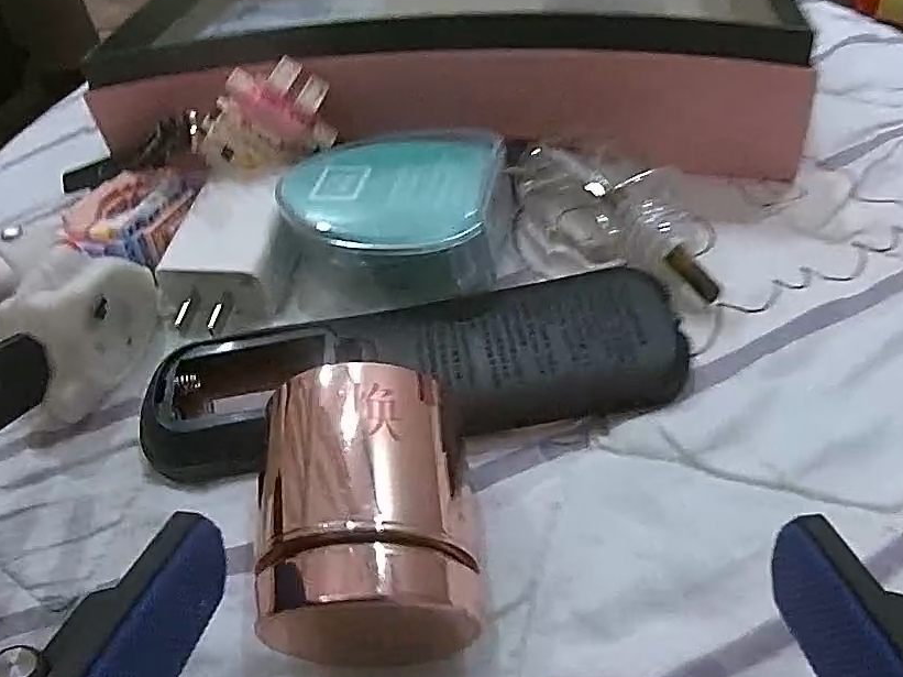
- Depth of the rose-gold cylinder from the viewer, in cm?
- around 11 cm
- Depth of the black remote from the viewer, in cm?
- around 17 cm
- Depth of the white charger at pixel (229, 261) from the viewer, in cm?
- around 20 cm
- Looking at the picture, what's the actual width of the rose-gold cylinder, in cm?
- around 4 cm
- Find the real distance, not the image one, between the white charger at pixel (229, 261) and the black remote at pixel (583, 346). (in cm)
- around 11 cm
